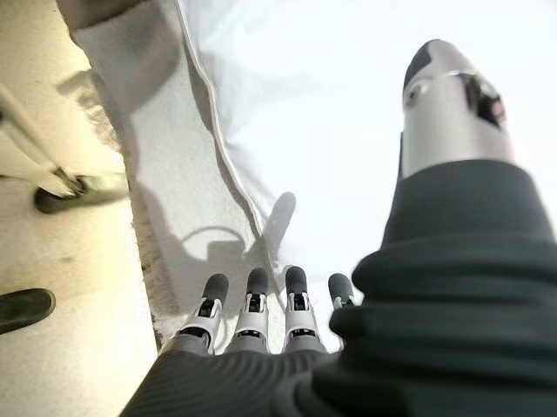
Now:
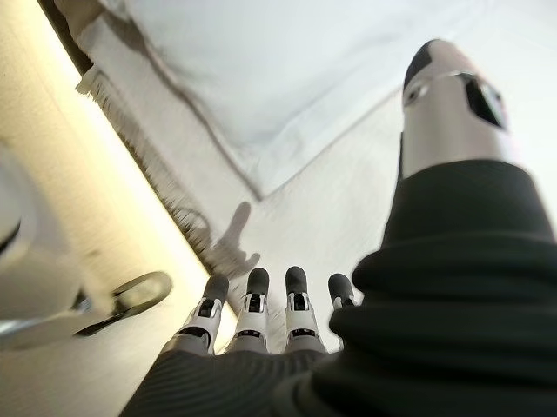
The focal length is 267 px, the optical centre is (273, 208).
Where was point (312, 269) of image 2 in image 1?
hidden
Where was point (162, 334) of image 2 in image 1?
[97, 380]
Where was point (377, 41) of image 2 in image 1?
[388, 146]
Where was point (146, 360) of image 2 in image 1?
[70, 404]
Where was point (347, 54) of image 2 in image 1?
[348, 153]
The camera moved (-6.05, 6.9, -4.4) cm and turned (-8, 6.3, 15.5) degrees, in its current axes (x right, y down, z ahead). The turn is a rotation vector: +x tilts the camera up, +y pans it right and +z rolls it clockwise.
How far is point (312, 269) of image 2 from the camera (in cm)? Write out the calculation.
Same point in image 1: hidden, so can't triangulate
Depth by eye ≈ 35.2 cm
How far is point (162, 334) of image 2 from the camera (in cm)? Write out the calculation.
Same point in image 1: (97, 380)
Lens distortion: small
Corrected for the turn = (97, 380) rotated by (8, -6.3, -15.5) degrees = (119, 383)
Parallax in y = 383 - 334 = 49 px
Pixels from centre = 383 - 208 = 175 px
Depth = (focal length · move down - pixels from centre · move ahead) / parallax = (267 · 6.9 - 175 · (-4.4)) / 49 = (1842.3 - (-770)) / 49 = 2612.3 / 49 = 53.3 cm
